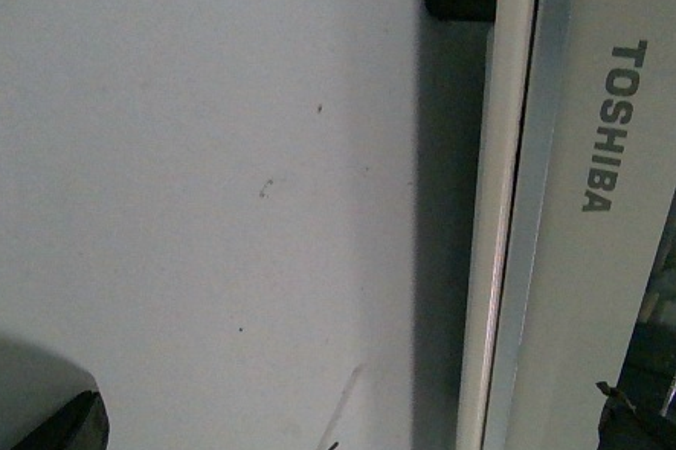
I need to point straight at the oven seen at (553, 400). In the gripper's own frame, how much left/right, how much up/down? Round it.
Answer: Move the gripper 0.07 m right and 0.05 m down.
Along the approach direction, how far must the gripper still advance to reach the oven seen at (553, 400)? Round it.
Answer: Something like 0.05 m.
